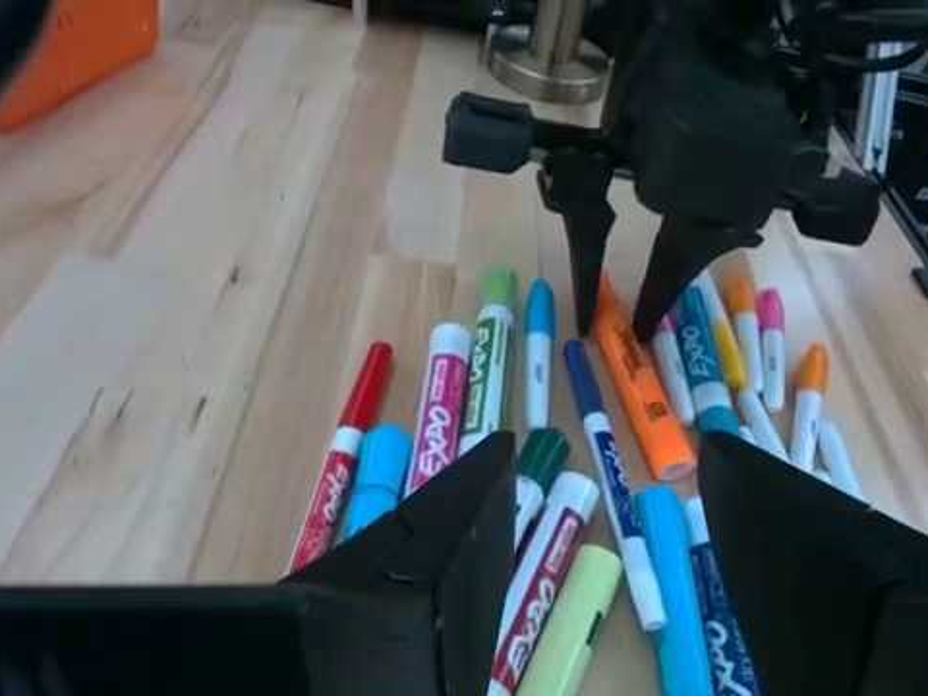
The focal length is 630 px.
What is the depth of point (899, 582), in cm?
5.9
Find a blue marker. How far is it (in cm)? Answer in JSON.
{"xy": [637, 561], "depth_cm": 22.3}
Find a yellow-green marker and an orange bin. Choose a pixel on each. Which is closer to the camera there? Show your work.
Yellow-green marker: at (573, 646), depth ≈ 20.0 cm
Orange bin: at (99, 37), depth ≈ 35.6 cm
Compare the depths: 20.0 < 35.6
Closer: yellow-green marker
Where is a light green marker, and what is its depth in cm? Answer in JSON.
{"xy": [486, 408], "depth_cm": 25.1}
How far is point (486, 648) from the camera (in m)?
0.082
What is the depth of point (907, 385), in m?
0.344
